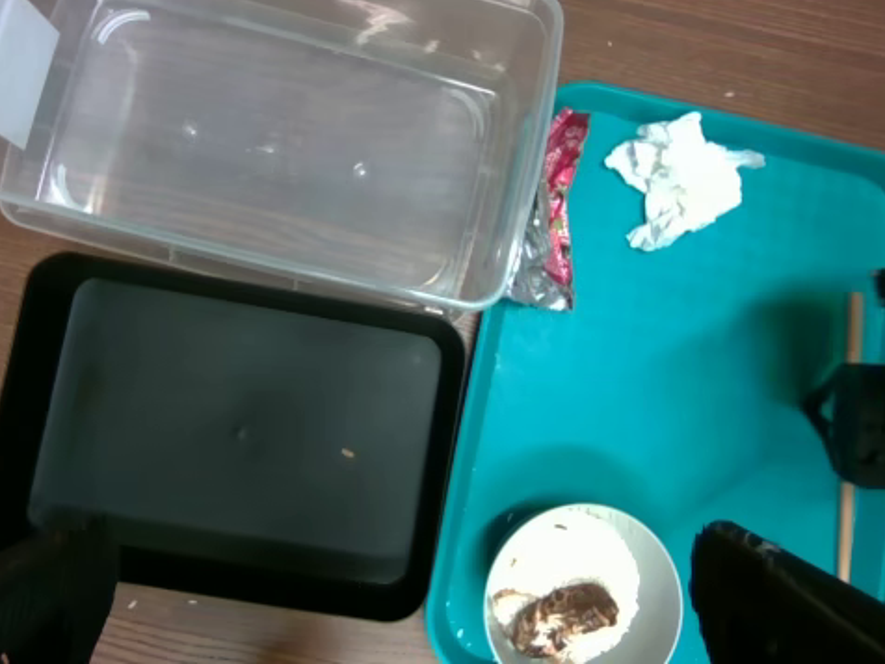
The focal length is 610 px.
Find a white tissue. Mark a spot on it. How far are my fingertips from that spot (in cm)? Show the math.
Where the fingertips would meet: at (401, 545), depth ≈ 9.5 cm
White tissue: at (679, 168), depth ≈ 40.2 cm
Forward = object depth − fingertip depth = 40.2 − 9.5 = 30.7 cm
Right of the fingertips ≈ 18.3 cm
Down from the fingertips ≈ -14.3 cm
Distance = √(forward² + right² + down²) = √(30.7² + 18.3² + (-14.3)²) = 38.5 cm
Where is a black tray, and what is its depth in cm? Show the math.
Position in the image: (229, 411)
Edges: (0, 399), (445, 478)
Span in the image = √((445 − 0)² + (478 − 399)²) = 452 px
Physical span ≈ 27.6 cm
Depth = focal length × physical span ÷ span in the image = 610 × 27.6 ÷ 452 = 37.2 cm
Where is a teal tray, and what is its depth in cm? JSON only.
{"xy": [634, 415], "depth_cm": 41.6}
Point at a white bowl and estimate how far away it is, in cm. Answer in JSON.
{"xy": [662, 614], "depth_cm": 37.4}
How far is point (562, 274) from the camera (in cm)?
40.7
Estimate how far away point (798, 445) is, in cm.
42.1
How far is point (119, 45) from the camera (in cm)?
41.1
